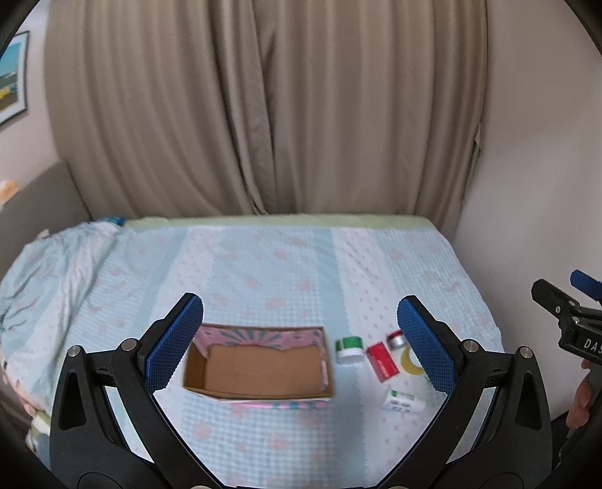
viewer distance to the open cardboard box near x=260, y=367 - 48.3 centimeters
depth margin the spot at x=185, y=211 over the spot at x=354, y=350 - 52.0 centimeters
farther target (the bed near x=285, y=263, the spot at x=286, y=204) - The spot at x=286, y=204
